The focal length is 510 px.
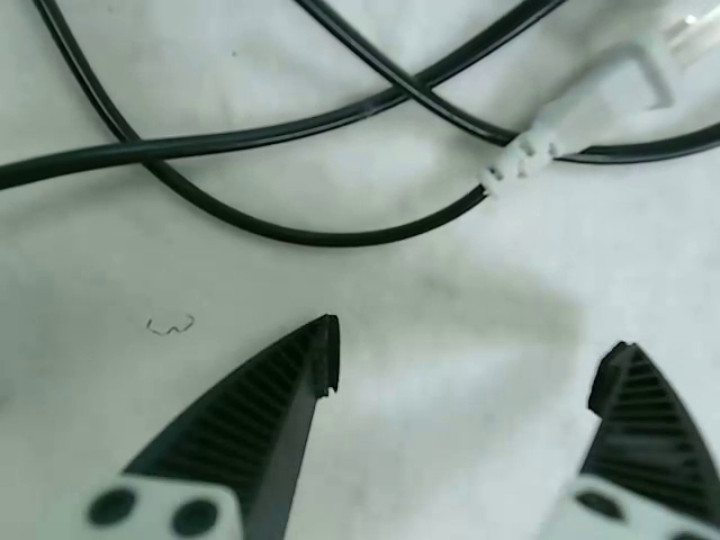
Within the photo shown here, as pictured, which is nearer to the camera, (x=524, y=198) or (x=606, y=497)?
(x=606, y=497)

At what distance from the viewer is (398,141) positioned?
113mm

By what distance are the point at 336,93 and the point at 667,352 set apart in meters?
0.101

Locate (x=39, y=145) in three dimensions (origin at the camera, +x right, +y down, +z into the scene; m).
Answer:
(-0.074, -0.028, 0.114)

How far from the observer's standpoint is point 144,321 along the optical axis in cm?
12.4

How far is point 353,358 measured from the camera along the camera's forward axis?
0.126 meters

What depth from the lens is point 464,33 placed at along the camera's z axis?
0.350 feet

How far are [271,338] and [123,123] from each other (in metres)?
0.058

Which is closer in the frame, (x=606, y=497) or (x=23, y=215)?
(x=606, y=497)

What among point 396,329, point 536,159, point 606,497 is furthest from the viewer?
point 396,329

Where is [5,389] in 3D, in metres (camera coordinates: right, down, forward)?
(-0.093, 0.030, 0.128)

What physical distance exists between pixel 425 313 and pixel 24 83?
4.10 inches

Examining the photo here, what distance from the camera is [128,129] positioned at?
4.33 inches

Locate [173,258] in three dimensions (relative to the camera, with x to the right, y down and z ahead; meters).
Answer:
(-0.047, -0.003, 0.120)

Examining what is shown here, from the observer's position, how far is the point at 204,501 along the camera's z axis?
0.228 feet

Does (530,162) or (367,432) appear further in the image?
(367,432)

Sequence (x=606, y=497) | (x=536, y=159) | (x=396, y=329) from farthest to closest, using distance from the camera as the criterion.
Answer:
1. (x=396, y=329)
2. (x=536, y=159)
3. (x=606, y=497)

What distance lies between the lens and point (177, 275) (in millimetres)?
121

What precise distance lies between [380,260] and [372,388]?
0.110 ft

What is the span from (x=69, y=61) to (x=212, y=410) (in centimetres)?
7.7

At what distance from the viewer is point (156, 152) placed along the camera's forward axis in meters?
0.100

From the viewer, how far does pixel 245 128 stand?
11.2 cm

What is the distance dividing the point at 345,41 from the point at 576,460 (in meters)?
0.116
